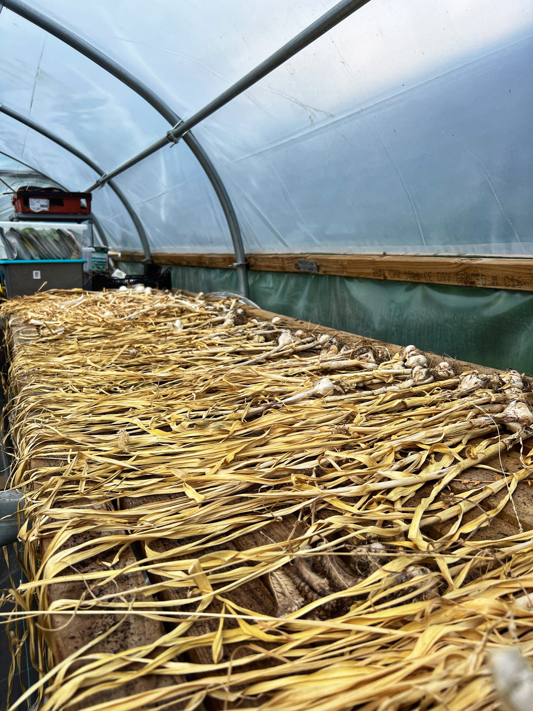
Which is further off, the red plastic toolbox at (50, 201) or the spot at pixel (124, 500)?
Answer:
The red plastic toolbox at (50, 201)
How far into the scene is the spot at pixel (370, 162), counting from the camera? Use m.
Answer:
Approximately 2.128 meters
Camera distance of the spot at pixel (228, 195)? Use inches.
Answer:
Approximately 116.1 inches
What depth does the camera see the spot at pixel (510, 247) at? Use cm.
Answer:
Approximately 186.4 centimeters
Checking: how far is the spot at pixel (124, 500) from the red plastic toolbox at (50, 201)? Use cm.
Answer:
Approximately 250.9 centimeters
